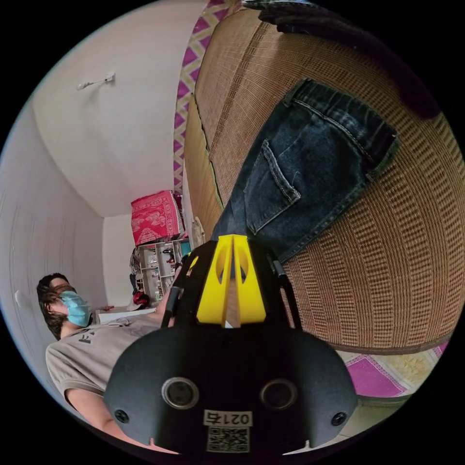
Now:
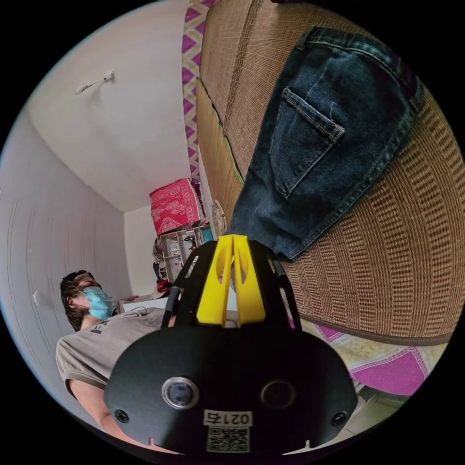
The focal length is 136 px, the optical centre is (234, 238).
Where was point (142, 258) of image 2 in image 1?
[119, 268]
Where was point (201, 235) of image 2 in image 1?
[179, 248]
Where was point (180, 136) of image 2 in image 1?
[167, 149]
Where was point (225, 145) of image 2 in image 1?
[210, 170]
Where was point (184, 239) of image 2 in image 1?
[162, 251]
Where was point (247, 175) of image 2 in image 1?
[227, 203]
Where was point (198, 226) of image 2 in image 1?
[177, 239]
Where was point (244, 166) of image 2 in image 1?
[225, 194]
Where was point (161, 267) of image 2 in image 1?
[137, 278]
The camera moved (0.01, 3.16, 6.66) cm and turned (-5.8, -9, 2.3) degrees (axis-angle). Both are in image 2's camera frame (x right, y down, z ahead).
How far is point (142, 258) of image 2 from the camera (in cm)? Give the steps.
Same point in image 1: (119, 268)
Lens distortion: too large to triangulate
Depth ≈ 318.7 cm
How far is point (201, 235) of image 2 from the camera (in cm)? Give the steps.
Same point in image 1: (179, 248)
Lens distortion: small
Corrected for the turn = (179, 248) rotated by (5.8, 9, -2.3) degrees = (203, 236)
Disparity in x = 203 − 201 = 2 px, too small to triangulate
Depth ≈ 343.1 cm
